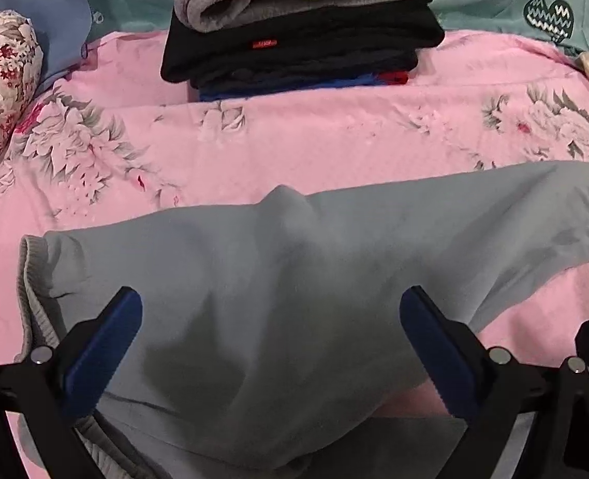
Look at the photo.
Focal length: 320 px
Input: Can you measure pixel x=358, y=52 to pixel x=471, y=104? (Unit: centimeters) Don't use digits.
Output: fourteen centimetres
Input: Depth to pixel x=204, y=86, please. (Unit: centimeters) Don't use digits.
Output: twenty-six centimetres
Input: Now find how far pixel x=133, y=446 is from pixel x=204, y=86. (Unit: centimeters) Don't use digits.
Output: twenty-eight centimetres
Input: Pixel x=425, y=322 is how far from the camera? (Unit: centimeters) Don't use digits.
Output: nine centimetres
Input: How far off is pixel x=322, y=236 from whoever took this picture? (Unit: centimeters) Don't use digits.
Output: twenty centimetres
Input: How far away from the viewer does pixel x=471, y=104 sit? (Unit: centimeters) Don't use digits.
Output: twenty-eight centimetres
